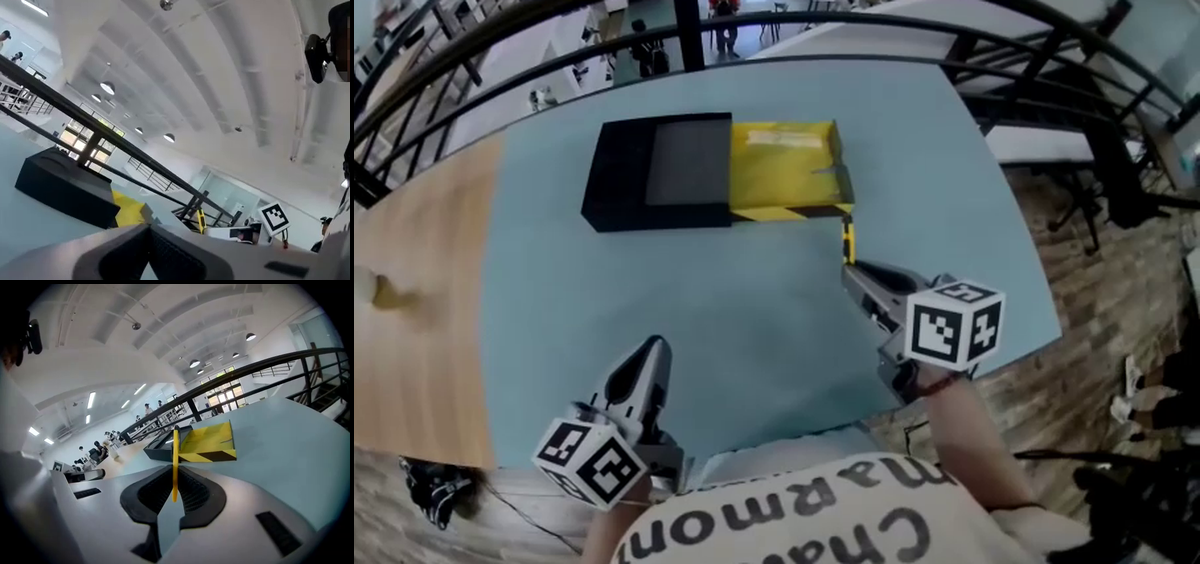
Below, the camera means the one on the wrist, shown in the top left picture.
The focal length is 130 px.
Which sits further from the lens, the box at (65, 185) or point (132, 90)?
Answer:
point (132, 90)
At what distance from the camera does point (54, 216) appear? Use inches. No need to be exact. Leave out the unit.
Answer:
7
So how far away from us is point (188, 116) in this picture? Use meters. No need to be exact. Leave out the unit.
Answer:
5.61
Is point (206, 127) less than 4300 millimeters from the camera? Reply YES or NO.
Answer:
NO.
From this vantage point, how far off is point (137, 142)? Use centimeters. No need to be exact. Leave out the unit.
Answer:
750
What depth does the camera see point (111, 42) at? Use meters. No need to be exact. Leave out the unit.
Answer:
3.47
